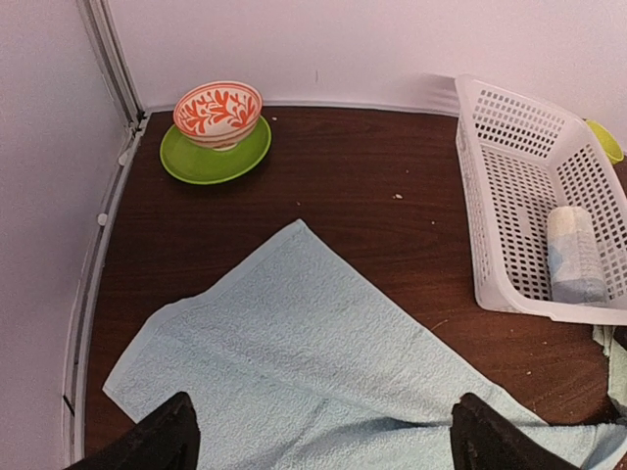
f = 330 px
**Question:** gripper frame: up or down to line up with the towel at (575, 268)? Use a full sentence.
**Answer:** To aim directly at the towel at (575, 268), the end effector must shift, in its own frame, down.

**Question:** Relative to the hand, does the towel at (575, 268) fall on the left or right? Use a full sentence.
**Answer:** In this image, the towel at (575, 268) sits on the gripper's right.

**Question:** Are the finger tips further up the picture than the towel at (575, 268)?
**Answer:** No.

